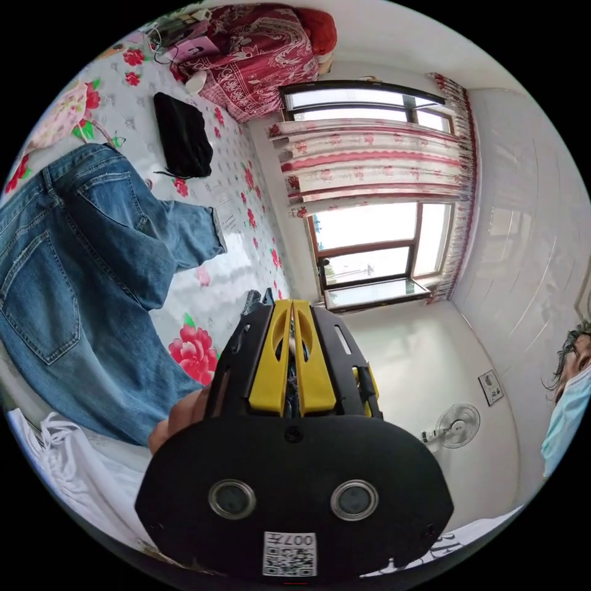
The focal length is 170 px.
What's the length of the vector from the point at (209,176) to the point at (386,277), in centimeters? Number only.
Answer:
286.7
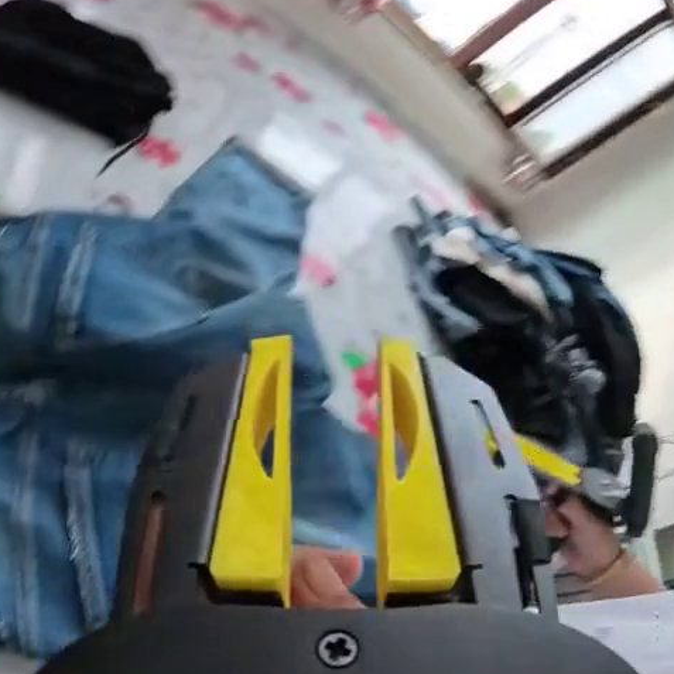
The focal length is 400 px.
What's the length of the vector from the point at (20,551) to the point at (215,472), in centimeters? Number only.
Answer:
25.2
